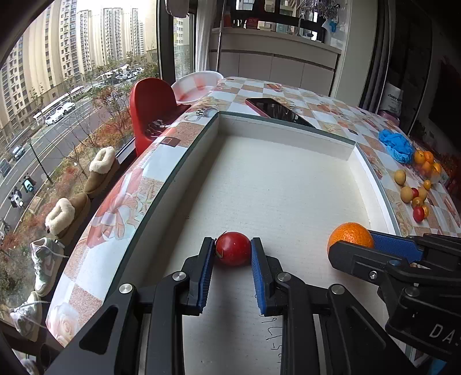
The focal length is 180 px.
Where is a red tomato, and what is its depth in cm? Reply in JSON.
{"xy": [233, 252], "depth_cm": 10.8}
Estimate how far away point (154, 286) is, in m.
0.073
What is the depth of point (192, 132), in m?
0.245
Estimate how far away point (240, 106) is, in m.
0.335
